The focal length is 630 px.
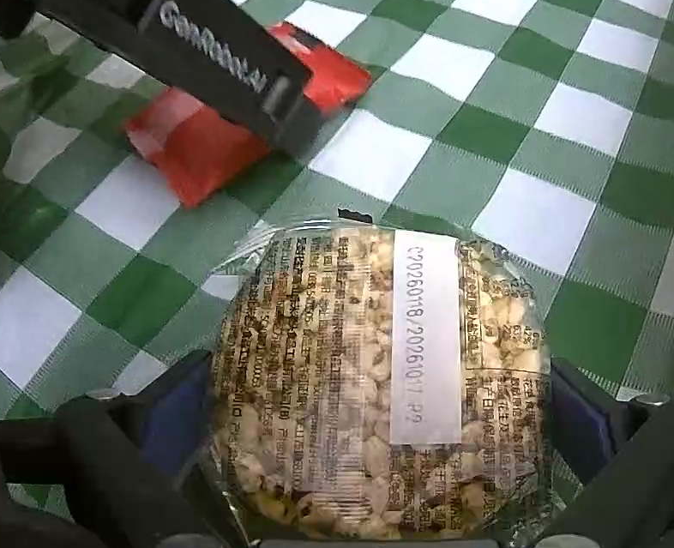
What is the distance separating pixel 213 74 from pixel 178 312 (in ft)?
0.250

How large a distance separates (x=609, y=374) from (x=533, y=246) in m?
0.048

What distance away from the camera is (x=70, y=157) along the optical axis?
0.225 m

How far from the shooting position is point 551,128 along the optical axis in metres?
0.223

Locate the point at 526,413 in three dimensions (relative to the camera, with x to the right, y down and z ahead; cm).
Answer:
(3.4, 2.6, 11.1)

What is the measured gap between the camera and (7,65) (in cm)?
23.9

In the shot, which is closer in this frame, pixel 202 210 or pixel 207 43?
pixel 207 43

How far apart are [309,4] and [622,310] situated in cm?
19.3

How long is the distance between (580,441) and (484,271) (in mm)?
39

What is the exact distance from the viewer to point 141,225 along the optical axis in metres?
0.207

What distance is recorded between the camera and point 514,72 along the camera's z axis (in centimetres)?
24.2

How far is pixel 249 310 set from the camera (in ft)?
0.397

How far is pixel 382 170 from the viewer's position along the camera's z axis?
0.216 metres

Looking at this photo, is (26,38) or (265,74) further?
(26,38)

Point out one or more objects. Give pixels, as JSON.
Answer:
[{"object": "round clear-wrapped nut-and-grain cake", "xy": [382, 387]}]

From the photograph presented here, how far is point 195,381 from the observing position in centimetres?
11.9

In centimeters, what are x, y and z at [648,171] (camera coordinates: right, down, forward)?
(11.0, -3.5, 20.7)

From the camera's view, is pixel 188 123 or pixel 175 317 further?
pixel 188 123
